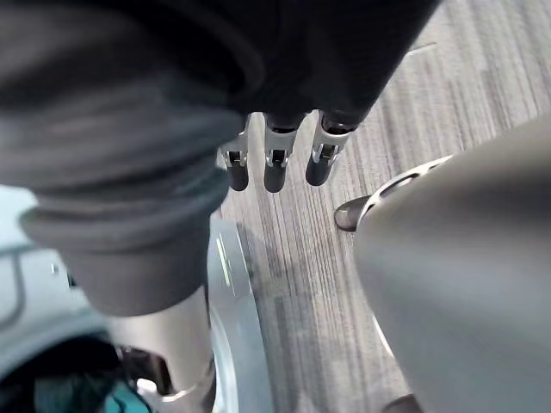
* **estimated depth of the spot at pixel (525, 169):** 9.3 cm.
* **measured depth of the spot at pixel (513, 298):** 8.7 cm.
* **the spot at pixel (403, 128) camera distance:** 54.5 cm.
